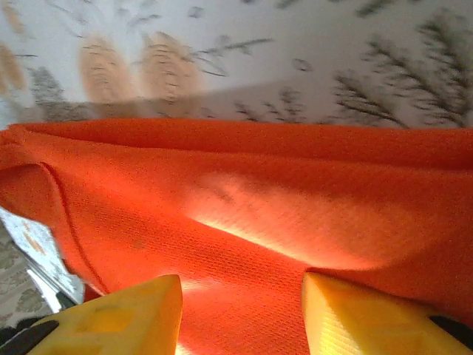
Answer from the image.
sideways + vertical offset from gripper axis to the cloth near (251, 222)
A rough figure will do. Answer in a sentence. Aligning the claw with the cloth near (251, 222) in the gripper's own frame takes 0 cm to the right and 2 cm up.
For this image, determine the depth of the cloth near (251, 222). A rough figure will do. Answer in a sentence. From where the picture was taken, the cloth near (251, 222) is about 9 cm away.
